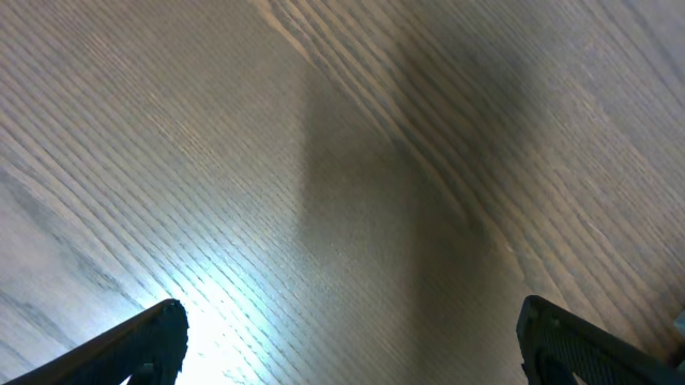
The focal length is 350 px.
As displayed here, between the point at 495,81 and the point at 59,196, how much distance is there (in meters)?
0.306

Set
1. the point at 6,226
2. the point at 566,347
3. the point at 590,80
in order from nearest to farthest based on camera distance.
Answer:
the point at 566,347
the point at 6,226
the point at 590,80

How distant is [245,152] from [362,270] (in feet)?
0.366

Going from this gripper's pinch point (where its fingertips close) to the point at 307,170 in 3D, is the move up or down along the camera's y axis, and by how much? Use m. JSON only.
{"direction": "up", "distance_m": 0.049}

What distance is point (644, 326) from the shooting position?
265 mm

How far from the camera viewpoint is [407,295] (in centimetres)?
24.1

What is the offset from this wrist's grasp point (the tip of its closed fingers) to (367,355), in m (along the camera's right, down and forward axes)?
(0.016, 0.076, 0.139)

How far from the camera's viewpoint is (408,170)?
24.6cm

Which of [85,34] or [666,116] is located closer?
[85,34]

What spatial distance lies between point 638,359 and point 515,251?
207 mm

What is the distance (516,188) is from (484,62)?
97mm

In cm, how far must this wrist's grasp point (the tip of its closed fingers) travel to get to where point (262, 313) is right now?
14.9

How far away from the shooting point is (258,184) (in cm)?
23.1

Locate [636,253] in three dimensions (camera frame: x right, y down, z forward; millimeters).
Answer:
(227, 47, 267)

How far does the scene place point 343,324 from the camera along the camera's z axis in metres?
0.233

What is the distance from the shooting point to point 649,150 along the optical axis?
0.274m

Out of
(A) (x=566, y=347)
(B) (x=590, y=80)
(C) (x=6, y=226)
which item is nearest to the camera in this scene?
(A) (x=566, y=347)

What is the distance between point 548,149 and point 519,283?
0.104 meters

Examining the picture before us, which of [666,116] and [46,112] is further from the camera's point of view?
[666,116]

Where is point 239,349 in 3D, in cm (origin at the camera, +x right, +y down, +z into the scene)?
(-6.8, 10.1, 22.4)

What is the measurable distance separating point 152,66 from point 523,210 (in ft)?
0.910

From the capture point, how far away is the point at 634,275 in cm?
26.6

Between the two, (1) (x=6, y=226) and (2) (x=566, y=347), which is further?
(1) (x=6, y=226)

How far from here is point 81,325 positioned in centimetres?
21.2

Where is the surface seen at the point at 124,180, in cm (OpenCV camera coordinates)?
(-14.0, -0.8, 22.0)

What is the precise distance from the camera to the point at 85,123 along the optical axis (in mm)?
218

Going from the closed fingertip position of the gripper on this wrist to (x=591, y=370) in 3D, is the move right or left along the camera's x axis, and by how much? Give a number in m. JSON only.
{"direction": "right", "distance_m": 0.049}
